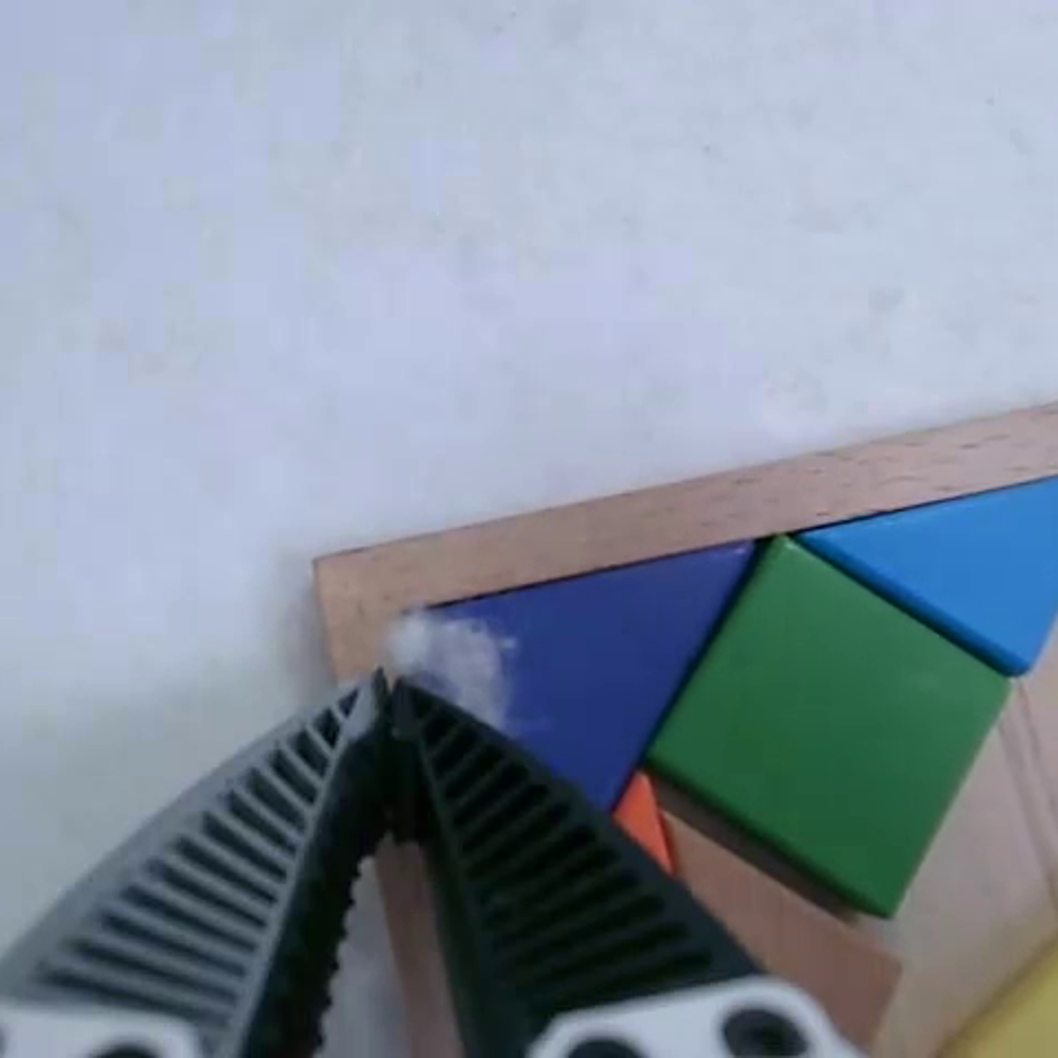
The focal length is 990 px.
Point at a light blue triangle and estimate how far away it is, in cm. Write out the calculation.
Location: (986, 560)
Edges: (958, 499), (995, 667)
Apparent span = √((995 - 958)² + (667 - 499)²) = 172 px
True span ≈ 2.3 cm
Depth = focal length × true span / apparent span = 990 × 2.3 / 172 = 13.2 cm
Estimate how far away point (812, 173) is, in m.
0.155
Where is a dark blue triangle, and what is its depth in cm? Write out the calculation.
Location: (611, 649)
Edges: (595, 574), (636, 766)
Apparent span = √((636 - 595)² + (766 - 574)²) = 196 px
True span ≈ 2.4 cm
Depth = focal length × true span / apparent span = 990 × 2.4 / 196 = 12.1 cm
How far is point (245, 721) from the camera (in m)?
0.130
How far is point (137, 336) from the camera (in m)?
0.142
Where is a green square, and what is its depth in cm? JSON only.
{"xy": [834, 717], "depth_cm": 12.6}
